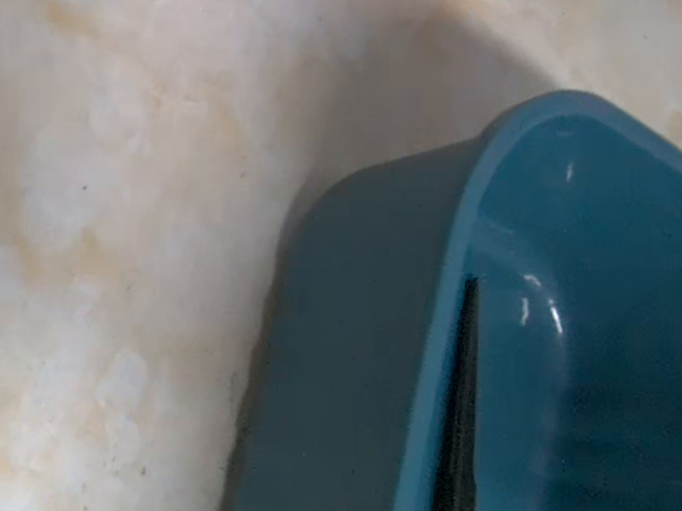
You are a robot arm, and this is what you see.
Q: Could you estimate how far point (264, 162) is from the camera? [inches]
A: ~8.7 in
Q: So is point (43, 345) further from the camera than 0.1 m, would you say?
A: Yes
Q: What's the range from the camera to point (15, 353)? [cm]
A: ~16.1 cm
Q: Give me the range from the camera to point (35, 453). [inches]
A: ~6.5 in
